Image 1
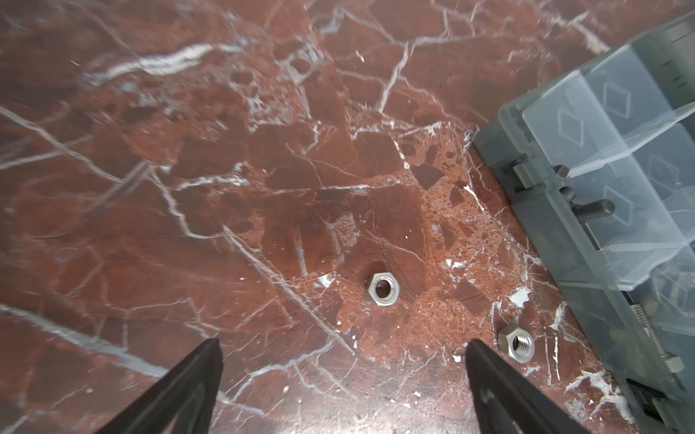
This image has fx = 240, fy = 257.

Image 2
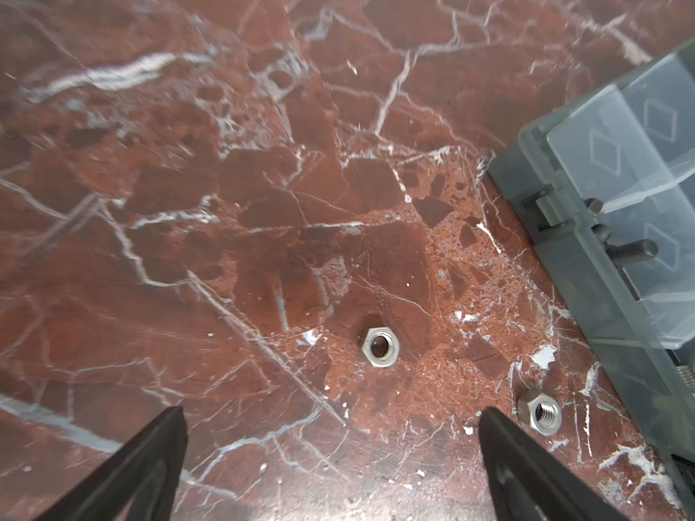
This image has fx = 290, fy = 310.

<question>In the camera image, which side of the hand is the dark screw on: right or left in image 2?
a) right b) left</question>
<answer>a) right</answer>
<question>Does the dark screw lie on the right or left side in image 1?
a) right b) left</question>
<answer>a) right</answer>
